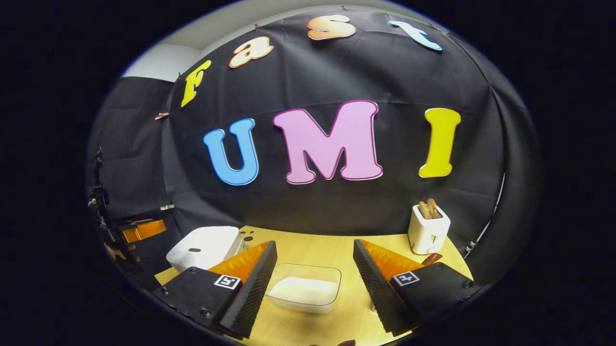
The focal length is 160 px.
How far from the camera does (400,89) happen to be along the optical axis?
1.218 ft

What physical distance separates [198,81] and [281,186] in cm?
81.1

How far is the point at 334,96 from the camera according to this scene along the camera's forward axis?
447 millimetres

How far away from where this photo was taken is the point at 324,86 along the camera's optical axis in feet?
1.448

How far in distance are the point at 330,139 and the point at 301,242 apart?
55.1 centimetres

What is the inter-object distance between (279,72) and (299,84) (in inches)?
4.54

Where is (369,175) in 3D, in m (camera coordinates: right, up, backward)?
(0.220, 0.009, -0.524)

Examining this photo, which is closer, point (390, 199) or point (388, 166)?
point (388, 166)

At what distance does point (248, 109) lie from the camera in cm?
53.0

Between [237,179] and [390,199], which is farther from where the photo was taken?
[237,179]

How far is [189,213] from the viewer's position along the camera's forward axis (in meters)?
0.740

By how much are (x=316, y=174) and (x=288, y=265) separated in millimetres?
427

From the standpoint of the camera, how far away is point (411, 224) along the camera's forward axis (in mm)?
542

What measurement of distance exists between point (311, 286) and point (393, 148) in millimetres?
589

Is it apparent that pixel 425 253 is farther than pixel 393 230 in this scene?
No

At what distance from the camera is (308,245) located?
661 millimetres

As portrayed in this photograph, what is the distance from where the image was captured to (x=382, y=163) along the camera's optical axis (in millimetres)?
498

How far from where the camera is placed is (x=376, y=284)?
0.070 meters

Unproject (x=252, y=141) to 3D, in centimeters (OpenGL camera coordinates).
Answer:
(-22.5, 16.9, -57.9)

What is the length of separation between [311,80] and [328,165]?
360 millimetres

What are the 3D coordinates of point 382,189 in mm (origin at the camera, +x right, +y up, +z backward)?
(284, -51, -541)
